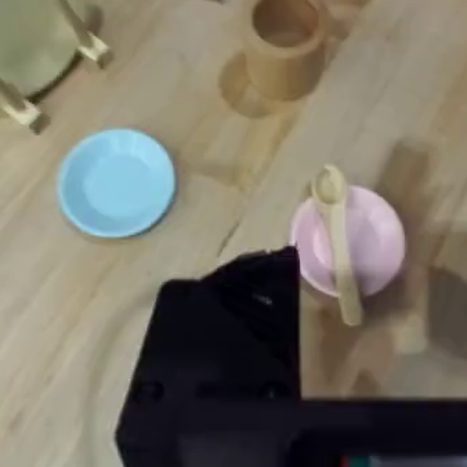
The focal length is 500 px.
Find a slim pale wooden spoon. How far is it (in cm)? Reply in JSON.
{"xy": [336, 243], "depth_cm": 34.3}
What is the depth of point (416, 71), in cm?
39.3
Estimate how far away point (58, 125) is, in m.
0.367
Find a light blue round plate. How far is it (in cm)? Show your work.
Pixel: (115, 181)
Edges: (57, 183), (176, 183)
Size in the image = 176 − 57 = 119 px
Actual size ≈ 8.1 cm
Depth = focal length × actual size ÷ size in the image = 500 × 8.1 ÷ 119 = 34.0 cm
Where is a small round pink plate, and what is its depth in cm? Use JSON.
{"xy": [375, 232], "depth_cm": 35.2}
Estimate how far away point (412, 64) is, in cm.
39.5
